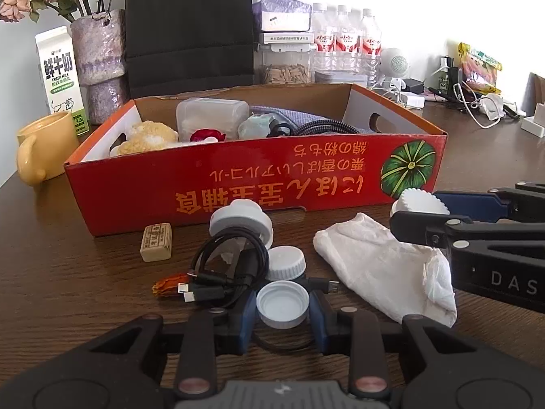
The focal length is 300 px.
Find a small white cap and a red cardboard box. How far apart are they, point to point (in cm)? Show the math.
Small white cap: at (284, 303), depth: about 14.5 cm
Red cardboard box: at (253, 184), depth: about 22.8 cm
Offset across the image: about 7.3 cm
Depth offset = 22.8 - 14.5 = 8.3 cm
Total distance = sqrt(offset across the image^2 + depth offset^2) = sqrt(7.3^2 + 8.3^2) = 11.1 cm
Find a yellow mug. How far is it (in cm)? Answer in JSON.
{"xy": [45, 147], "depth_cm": 30.3}
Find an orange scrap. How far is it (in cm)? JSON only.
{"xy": [166, 289], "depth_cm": 17.5}
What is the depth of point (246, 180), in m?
0.23
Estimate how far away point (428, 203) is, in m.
0.18
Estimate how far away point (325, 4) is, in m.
0.55
